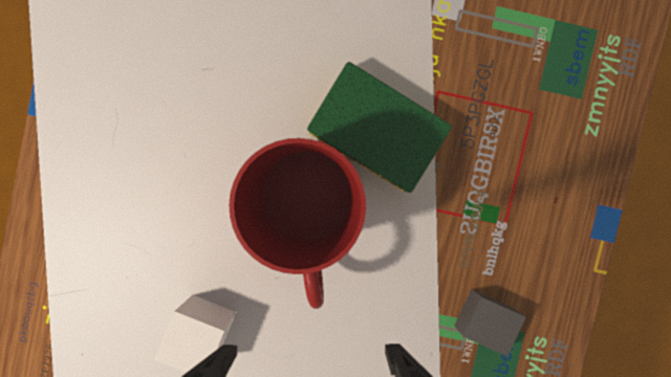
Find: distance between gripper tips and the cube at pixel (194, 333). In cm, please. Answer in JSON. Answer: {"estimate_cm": 18.5}
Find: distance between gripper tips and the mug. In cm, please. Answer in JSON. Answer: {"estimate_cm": 19.1}
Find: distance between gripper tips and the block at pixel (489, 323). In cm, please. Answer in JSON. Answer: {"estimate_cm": 22.6}
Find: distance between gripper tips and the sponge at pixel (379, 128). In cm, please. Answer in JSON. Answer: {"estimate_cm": 20.2}
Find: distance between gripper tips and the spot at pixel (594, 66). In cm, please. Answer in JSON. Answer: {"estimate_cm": 35.1}
